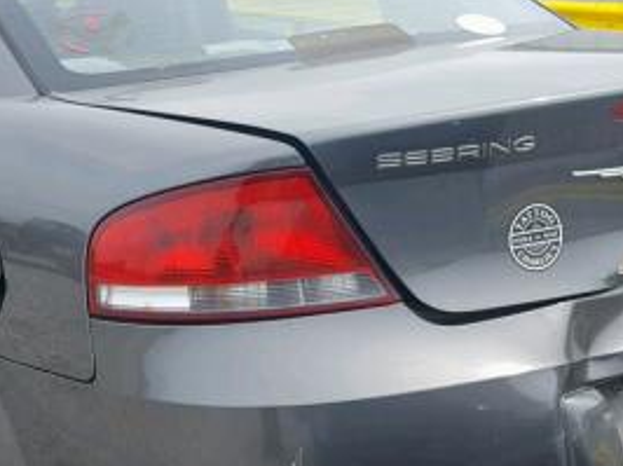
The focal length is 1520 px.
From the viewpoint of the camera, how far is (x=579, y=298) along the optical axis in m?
2.48

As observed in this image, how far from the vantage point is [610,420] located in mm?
2452

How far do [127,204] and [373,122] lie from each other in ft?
1.33

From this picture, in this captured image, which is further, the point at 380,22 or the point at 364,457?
the point at 380,22

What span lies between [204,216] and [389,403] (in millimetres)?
401

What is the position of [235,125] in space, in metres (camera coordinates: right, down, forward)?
(-0.12, -0.17, 2.42)

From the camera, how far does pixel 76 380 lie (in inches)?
95.2

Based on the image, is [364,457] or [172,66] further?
[172,66]

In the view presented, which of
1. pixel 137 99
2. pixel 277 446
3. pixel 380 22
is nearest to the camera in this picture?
pixel 277 446

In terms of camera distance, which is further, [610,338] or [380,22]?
[380,22]

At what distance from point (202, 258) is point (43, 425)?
0.44 m

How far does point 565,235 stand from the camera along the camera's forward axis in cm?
249

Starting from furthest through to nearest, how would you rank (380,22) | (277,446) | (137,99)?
(380,22), (137,99), (277,446)

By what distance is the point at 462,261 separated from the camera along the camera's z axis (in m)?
2.40

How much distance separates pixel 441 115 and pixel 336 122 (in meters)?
0.17

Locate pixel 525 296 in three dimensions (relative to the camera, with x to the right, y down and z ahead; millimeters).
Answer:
(338, 101, 2440)

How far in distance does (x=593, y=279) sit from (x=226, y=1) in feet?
3.96

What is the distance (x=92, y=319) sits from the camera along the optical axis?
2.38 m

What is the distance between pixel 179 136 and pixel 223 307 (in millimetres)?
302

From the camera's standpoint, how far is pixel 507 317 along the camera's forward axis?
95.3 inches

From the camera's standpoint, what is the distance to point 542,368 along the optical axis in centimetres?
239

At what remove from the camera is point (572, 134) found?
251 cm

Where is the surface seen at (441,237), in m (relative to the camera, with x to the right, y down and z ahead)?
(0.20, 0.01, 2.40)
